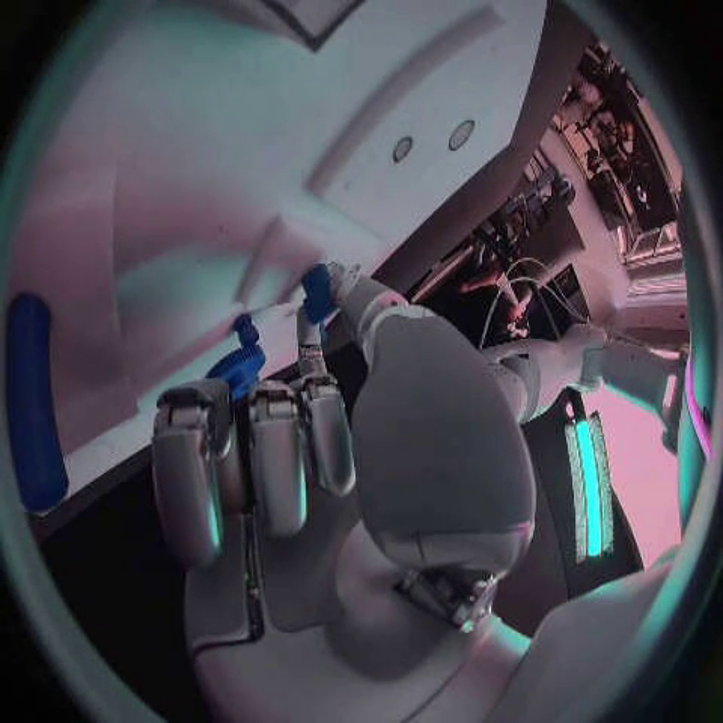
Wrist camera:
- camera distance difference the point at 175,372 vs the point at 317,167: 1.4 in
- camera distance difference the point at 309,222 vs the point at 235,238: 0.8 in
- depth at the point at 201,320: 3.6 in
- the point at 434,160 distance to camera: 3.9 in
